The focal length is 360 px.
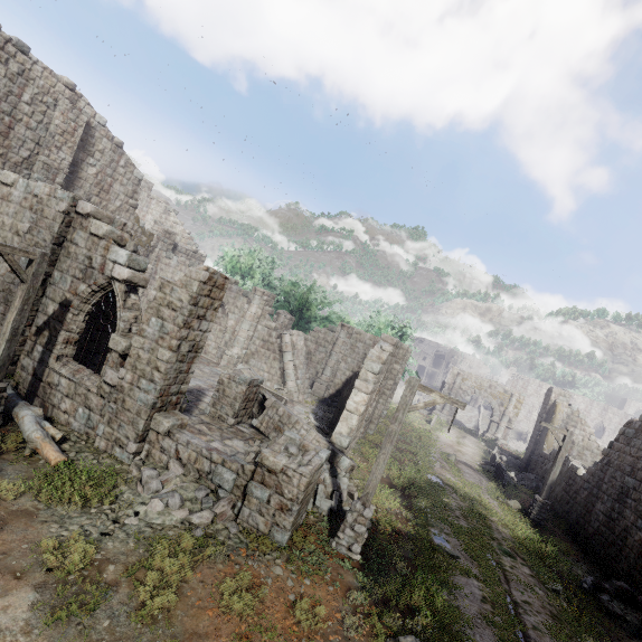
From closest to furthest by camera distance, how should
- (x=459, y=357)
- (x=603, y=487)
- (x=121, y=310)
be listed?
(x=121, y=310) < (x=603, y=487) < (x=459, y=357)

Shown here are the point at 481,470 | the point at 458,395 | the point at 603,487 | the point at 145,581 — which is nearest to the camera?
the point at 145,581

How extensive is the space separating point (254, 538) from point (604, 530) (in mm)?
16282

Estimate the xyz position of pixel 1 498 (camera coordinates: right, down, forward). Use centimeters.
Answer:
(-617, 345, 688)

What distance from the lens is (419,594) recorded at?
7.96 metres

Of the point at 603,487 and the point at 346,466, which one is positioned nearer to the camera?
the point at 346,466

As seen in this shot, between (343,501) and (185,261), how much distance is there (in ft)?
72.5

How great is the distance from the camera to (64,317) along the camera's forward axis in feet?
36.6

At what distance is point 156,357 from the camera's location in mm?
9719

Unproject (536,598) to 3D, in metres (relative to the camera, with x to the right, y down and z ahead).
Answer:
(6.22, 8.05, 9.91)

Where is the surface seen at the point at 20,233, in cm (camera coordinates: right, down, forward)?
(-988, -285, 1208)

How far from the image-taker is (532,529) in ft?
52.0

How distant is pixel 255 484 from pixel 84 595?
374 cm

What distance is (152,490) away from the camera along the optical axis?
8206 mm

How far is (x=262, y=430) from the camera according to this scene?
14524 millimetres

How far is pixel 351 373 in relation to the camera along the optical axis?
27843 millimetres

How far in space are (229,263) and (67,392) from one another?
101 ft

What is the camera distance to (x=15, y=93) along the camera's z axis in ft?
57.3

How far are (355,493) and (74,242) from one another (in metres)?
12.0

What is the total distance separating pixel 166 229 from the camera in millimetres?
27878

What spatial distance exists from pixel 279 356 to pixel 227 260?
63.4ft

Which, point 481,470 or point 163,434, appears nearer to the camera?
point 163,434

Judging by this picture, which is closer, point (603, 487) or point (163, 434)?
point (163, 434)
